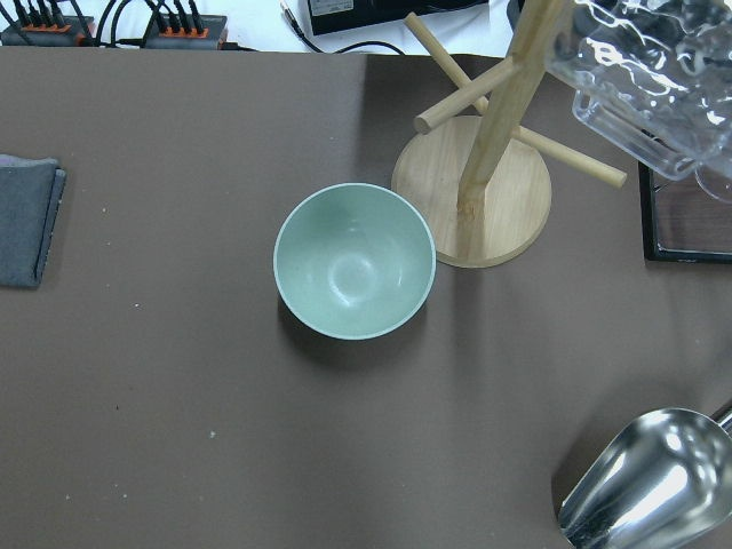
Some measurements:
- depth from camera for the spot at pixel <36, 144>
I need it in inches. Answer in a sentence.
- From the viewpoint of this photo, the spot at pixel <36, 144> is 20.7 inches away.
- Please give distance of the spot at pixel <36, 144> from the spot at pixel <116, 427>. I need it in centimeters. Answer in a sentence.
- distance from the spot at pixel <36, 144> to the spot at pixel <116, 427> is roughly 29.3 centimeters
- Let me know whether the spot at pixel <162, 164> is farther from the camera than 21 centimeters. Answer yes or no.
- yes
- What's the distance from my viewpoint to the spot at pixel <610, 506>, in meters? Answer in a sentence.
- Relative to the camera, the spot at pixel <610, 506> sits at a depth of 0.422 meters.
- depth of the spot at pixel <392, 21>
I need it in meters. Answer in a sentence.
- The spot at pixel <392, 21> is at a depth of 0.667 meters.
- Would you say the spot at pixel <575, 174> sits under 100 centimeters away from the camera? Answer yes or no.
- yes
